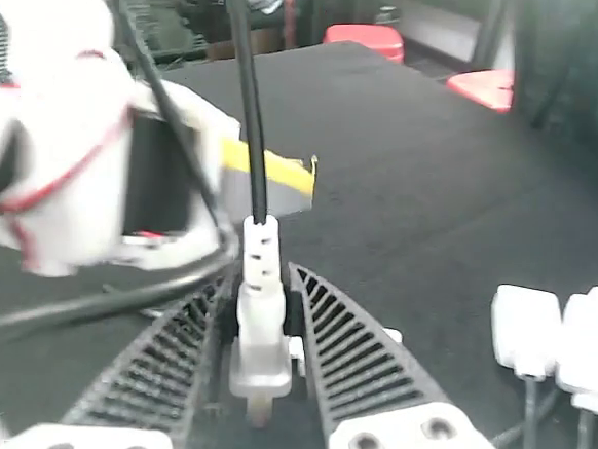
Prompt: Which one is more distant from the lens: point (98, 217) or point (352, 422)?
Response: Point (98, 217) is farther.

Prompt: what depth is the white plug at (254, 340) at
Report lengths in centimetres.
Response: 12.0 cm.

Prompt: what is distance of point (29, 216) to the camera
Report lengths in centimetres.
Response: It's about 12.6 cm away.

Prompt: Is point (566, 15) more remote from the camera than point (346, 419)?
Response: yep

Prompt: Estimate depth: point (213, 313). Report lengths in centimetres.
Response: Point (213, 313) sits about 11.2 cm away.

Prompt: Range to point (425, 329)? Report lengths in centimetres.
Response: I'd estimate 28.0 cm.

Prompt: Kindly provide the distance between the white plug at (254, 340) and point (425, 329). Report lengths in centimetres.
Response: Close to 18.5 cm.

